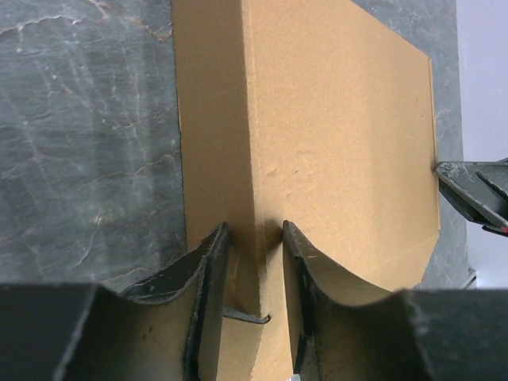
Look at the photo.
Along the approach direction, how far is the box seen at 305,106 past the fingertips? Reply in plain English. The approach depth from the fingertips to the box seen at 305,106 is about 6.0 cm.
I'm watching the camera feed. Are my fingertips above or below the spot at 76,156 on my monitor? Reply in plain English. In the frame, the fingertips are below the spot at 76,156.
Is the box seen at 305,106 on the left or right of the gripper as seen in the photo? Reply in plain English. To bring the tool in line with the box seen at 305,106, nudge it right.
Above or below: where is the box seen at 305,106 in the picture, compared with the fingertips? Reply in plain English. The box seen at 305,106 appears above the fingertips in the picture.
